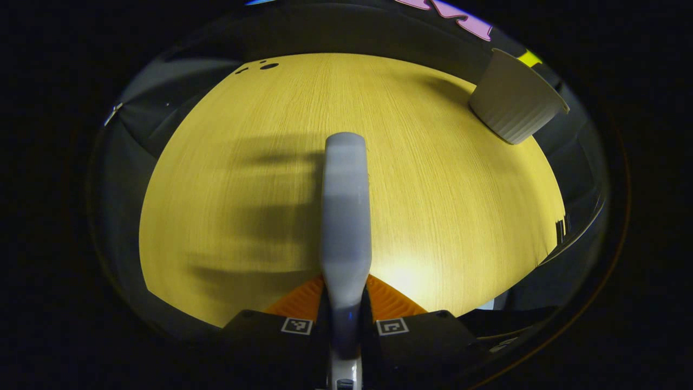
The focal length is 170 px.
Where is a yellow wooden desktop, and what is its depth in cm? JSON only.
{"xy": [444, 216], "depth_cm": 17.0}
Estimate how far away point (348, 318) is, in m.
0.085
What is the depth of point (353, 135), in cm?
13.4
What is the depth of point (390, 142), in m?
0.196
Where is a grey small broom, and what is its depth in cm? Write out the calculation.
Pixel: (345, 206)
Edges: (321, 261), (371, 261)
Apparent size = 371 − 321 = 50 px
True size ≈ 3.1 cm
Distance = focal length × true size / apparent size = 170 × 3.1 / 50 = 10.5 cm
